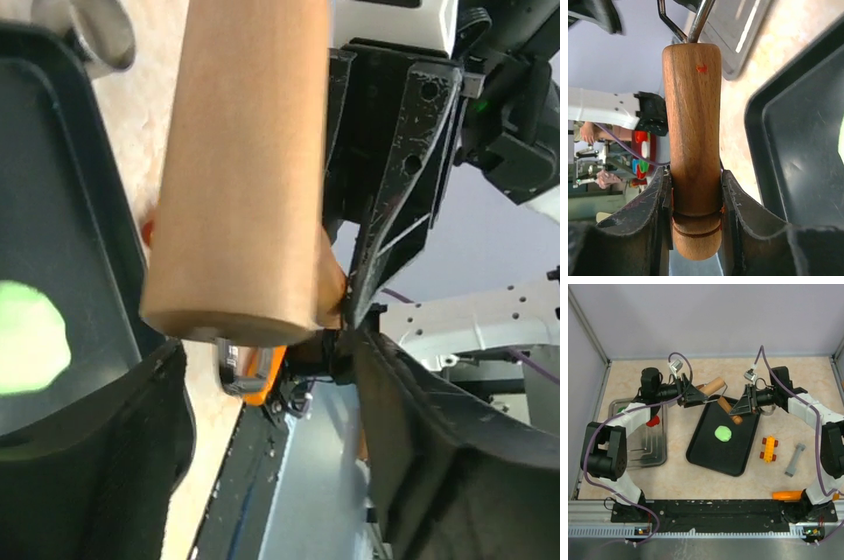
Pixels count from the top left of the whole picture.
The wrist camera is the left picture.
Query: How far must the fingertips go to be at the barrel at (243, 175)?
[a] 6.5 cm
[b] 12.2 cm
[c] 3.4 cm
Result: [a] 6.5 cm
